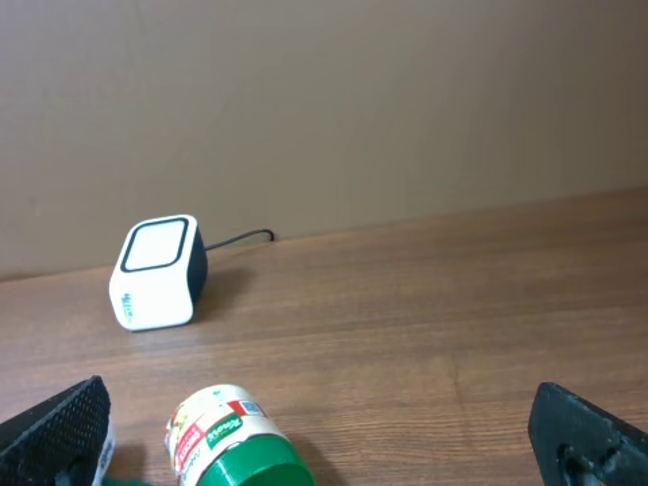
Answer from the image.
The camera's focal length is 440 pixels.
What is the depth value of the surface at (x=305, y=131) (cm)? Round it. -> Looks like 58 centimeters.
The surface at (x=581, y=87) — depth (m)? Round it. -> Around 0.55 meters.
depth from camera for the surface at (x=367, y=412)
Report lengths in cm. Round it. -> The surface at (x=367, y=412) sits about 33 centimeters away.
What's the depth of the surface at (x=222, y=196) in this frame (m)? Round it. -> It's 0.63 meters away.
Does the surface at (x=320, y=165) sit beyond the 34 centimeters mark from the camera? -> yes
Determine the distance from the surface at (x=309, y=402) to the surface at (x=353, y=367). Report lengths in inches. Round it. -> Approximately 2 inches.
